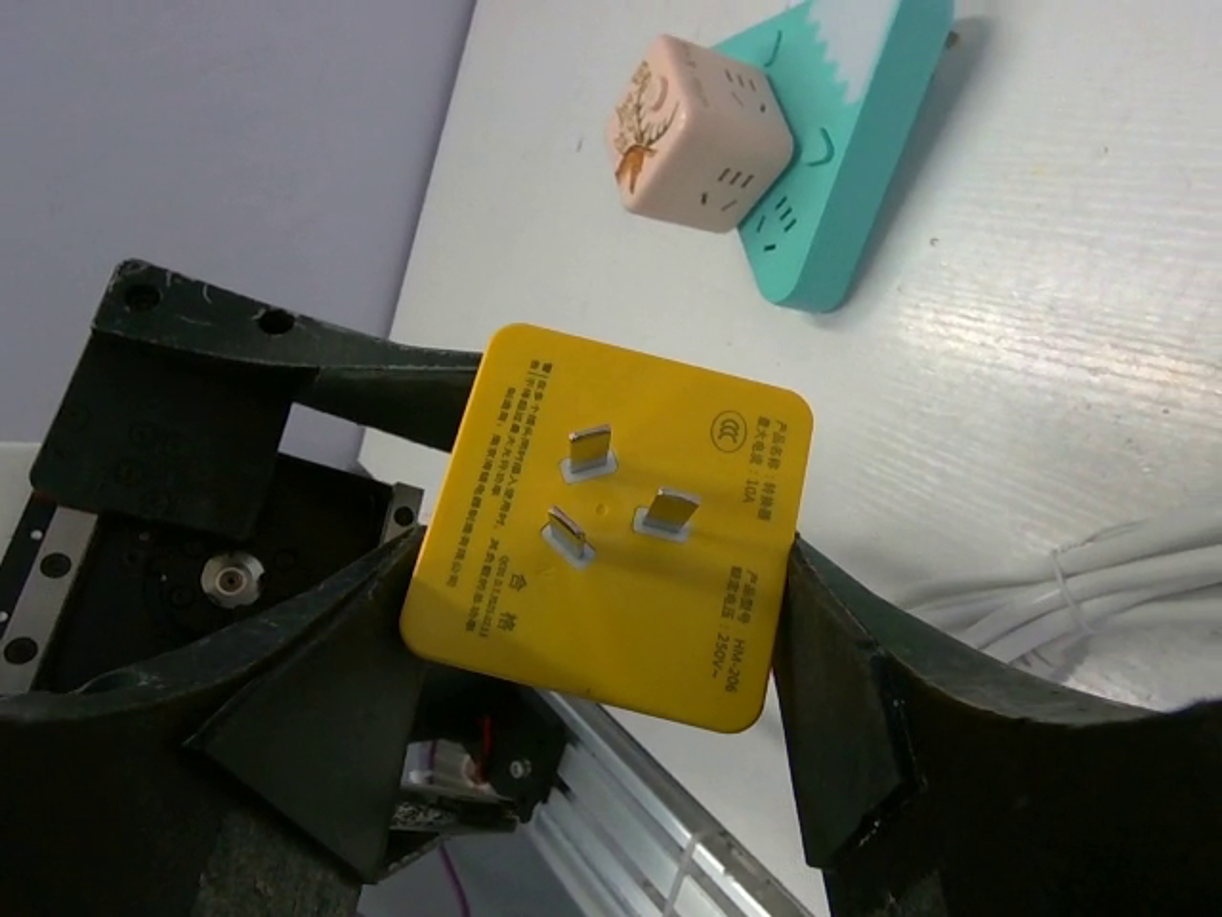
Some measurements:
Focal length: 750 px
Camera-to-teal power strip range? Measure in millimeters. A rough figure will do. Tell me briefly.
Its depth is about 294 mm.
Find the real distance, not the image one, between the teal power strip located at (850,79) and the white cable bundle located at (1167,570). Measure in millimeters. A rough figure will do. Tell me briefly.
About 209 mm.
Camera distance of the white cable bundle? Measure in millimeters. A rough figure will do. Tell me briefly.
That's 208 mm.
